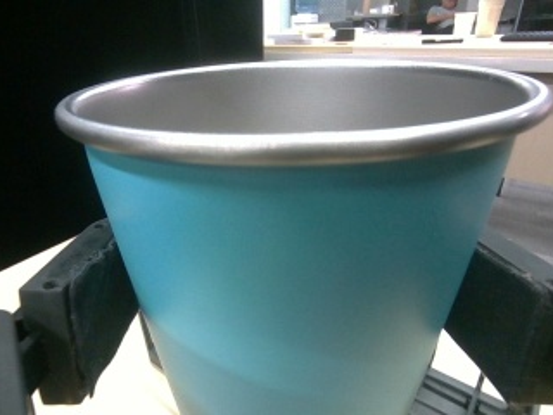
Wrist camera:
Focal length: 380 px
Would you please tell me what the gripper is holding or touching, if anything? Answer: The gripper is holding a blue cup between its jaws.
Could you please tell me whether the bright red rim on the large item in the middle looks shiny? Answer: The rim is actually silver rather than red, and it does look shiny.
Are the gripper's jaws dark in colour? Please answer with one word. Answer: Yes
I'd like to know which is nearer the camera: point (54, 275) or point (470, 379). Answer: Point (54, 275)
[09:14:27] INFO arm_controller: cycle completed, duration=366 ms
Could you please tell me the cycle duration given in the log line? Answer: The logged cycle duration is 366 ms.
